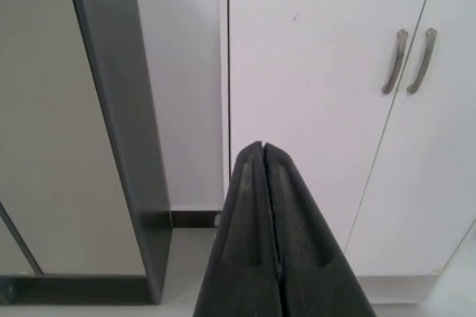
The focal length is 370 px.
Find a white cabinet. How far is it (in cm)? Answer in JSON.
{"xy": [324, 122], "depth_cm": 56.3}
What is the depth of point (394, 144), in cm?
59.3
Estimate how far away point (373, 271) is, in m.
0.85
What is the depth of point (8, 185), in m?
0.65
